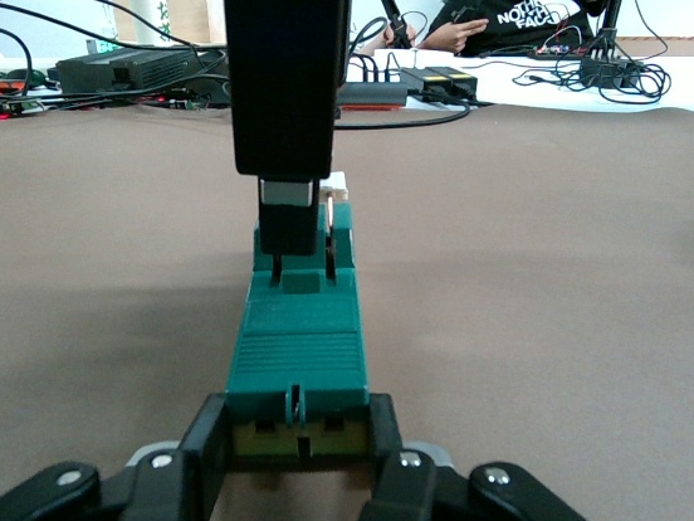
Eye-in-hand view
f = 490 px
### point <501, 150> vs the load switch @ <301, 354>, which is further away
point <501, 150>

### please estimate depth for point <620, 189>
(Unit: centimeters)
36.9

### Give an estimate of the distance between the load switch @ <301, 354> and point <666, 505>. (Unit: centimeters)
11.6

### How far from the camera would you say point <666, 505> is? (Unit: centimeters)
14.2

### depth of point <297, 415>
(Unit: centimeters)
14.2

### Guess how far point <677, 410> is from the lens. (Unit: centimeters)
17.4

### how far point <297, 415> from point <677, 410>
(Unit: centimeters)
13.5

